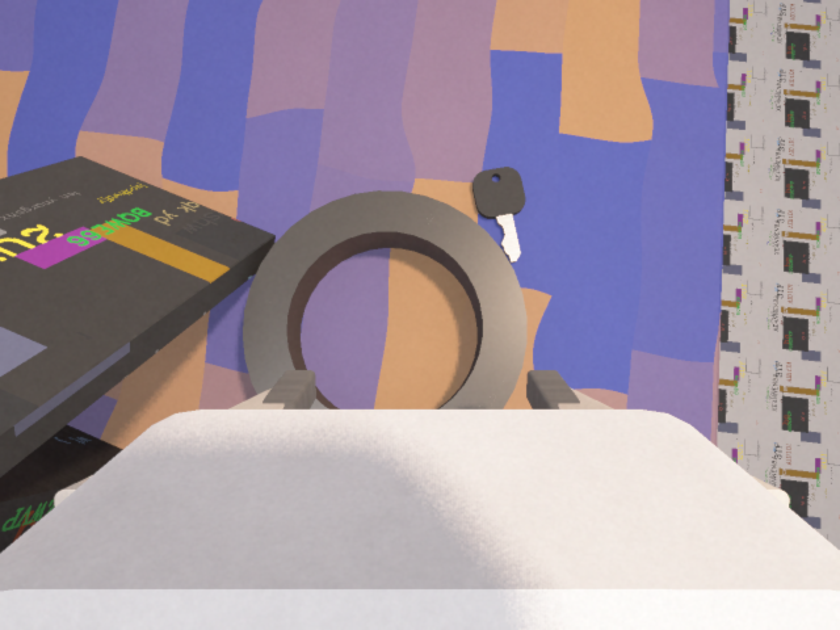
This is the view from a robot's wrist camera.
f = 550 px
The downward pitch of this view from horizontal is 81 deg.
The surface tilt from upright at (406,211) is 90 deg.
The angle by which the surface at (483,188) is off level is 0 deg.
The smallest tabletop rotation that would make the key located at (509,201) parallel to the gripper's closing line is 80 deg.
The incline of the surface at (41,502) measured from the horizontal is 90 deg.
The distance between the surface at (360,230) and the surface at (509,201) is 7 centimeters.
